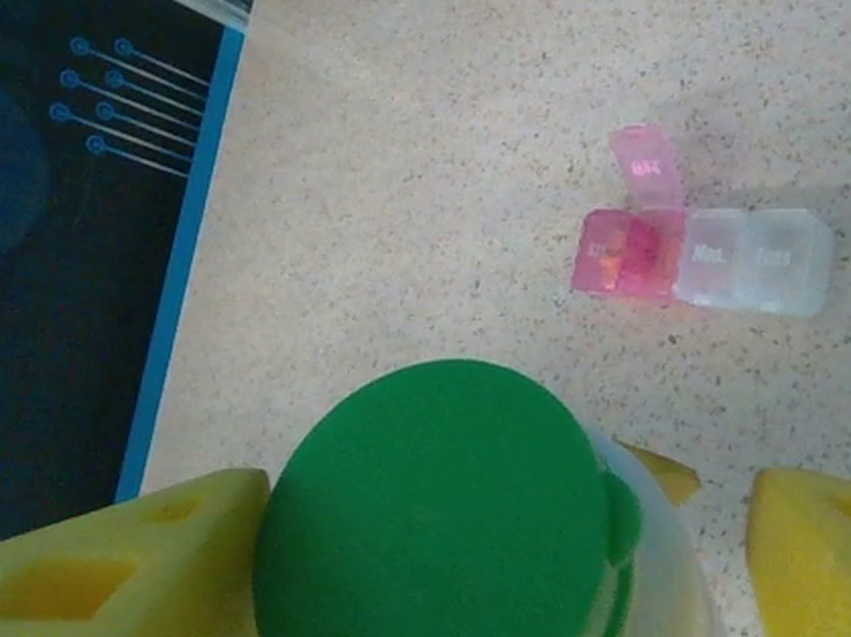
> Using clock directions with 12 straight ahead, is the containers located at (705,258) nearer 9 o'clock or 3 o'clock for someone in front of the camera facing it?
9 o'clock
> Which direction, right or left, would you tug the containers located at (705,258) to get it farther from the middle of the image?
Right
